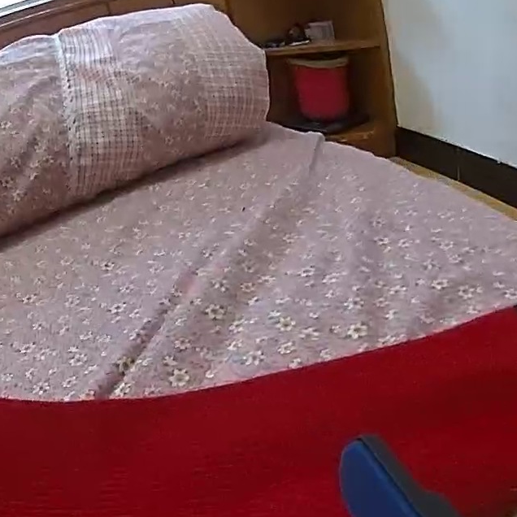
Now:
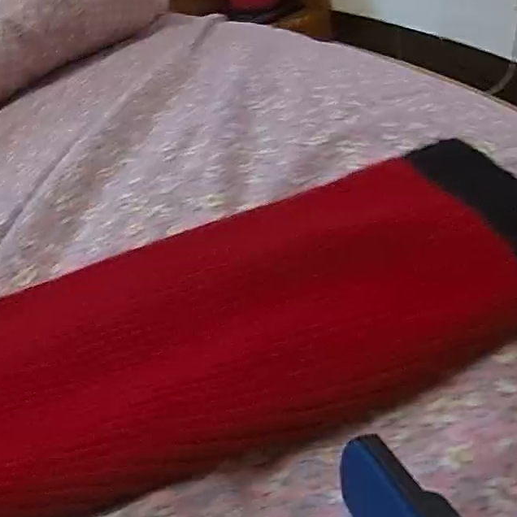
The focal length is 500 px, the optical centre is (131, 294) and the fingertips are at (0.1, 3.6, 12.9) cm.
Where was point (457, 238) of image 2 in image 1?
out of view
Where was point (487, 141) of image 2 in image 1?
out of view
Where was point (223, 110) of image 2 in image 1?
[357, 243]
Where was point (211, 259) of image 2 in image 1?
[361, 386]
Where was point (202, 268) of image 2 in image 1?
[352, 394]
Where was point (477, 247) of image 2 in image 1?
out of view
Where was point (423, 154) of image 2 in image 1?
out of view
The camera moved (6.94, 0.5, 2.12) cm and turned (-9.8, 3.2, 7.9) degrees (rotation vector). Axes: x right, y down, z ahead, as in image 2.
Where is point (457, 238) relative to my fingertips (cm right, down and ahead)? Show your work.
Match in image 1: out of view, so can't triangulate
Depth: about 15.1 cm
Right of the camera: about 11.7 cm
Down from the camera: about -2.0 cm
Offset = (right, down, depth) - fingertips = (11.7, -2.0, 15.1) - (0.1, 3.6, 12.9) = (11.6, -5.6, 2.2) cm
Is that point where the fingertips would close? no
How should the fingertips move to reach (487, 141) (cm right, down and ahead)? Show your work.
Match in image 1: out of view, so can't triangulate
Depth: about 20.0 cm
Right of the camera: about 18.3 cm
Down from the camera: about -7.9 cm
Offset = (right, down, depth) - fingertips = (18.3, -7.9, 20.0) - (0.1, 3.6, 12.9) = (18.2, -11.5, 7.1) cm
Is that point where the fingertips would close? no
